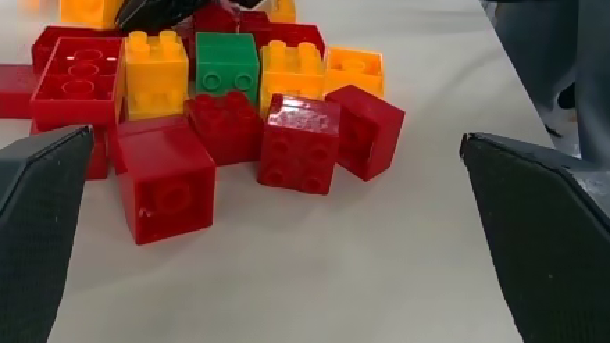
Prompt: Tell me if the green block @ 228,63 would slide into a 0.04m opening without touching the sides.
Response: Yes.

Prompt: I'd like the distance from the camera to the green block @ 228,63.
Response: 0.249m.

